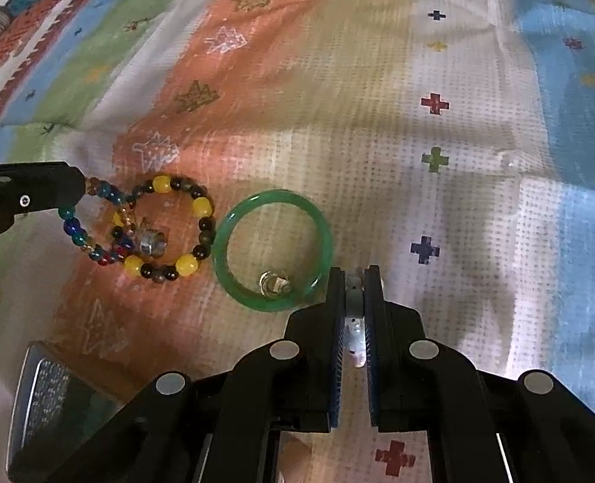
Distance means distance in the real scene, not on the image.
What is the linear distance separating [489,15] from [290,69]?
0.196 m

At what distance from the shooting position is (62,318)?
0.216 m

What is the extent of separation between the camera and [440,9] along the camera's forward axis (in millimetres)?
266

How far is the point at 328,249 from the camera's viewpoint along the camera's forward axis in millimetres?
207

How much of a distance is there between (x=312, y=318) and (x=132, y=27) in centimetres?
41.1

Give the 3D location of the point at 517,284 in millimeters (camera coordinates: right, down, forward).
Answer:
(118, 27, 173)

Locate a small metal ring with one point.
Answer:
(151,243)

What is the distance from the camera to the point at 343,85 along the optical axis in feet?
0.821

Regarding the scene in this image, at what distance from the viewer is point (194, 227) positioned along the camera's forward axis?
0.766 feet

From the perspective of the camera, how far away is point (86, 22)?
382 millimetres

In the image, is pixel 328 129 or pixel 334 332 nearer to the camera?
pixel 334 332

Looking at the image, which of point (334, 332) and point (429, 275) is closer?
point (334, 332)

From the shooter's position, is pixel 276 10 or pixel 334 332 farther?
pixel 276 10

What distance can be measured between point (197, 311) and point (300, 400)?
152 mm

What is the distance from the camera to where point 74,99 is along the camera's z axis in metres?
0.307

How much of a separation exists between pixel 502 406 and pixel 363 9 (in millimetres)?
331

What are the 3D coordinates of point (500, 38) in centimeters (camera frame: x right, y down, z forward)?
(17.0, -17.2, 24.2)

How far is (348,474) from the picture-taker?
158 millimetres
